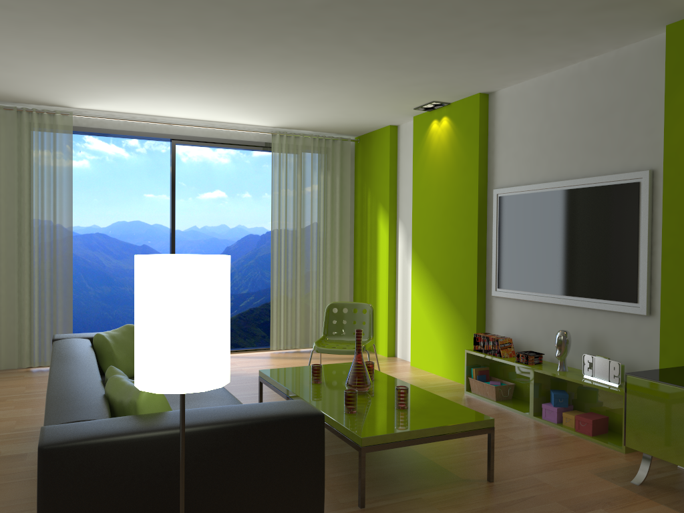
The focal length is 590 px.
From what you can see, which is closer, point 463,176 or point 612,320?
point 612,320

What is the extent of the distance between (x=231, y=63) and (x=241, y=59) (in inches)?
5.9

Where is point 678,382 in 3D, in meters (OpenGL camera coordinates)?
(1.75, -0.65, -3.08)

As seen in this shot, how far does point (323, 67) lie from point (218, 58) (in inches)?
31.3

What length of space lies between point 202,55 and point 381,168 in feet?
9.89

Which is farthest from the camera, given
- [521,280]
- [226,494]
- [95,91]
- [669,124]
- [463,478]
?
[95,91]

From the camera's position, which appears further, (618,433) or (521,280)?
(521,280)

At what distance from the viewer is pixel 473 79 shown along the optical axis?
15.8 feet

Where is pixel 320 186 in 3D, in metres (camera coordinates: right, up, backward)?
(-0.26, 0.85, -7.21)

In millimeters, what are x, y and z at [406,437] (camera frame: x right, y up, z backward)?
(323, -909, -2970)

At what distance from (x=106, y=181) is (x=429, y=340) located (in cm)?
862

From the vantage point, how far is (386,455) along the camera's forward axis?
3595 millimetres

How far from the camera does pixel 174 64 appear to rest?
14.7ft

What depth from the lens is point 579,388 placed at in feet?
14.1

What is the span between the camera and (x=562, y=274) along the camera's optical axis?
14.7ft

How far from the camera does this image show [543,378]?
4.42m

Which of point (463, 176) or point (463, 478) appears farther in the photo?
point (463, 176)

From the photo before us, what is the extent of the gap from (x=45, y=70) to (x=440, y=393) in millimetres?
4175

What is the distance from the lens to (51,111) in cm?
595

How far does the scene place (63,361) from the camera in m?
3.27

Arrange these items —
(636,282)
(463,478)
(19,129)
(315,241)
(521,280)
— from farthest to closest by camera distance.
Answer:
(315,241) > (19,129) > (521,280) > (636,282) > (463,478)

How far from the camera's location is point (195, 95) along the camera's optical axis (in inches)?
215

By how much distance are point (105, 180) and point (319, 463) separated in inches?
434
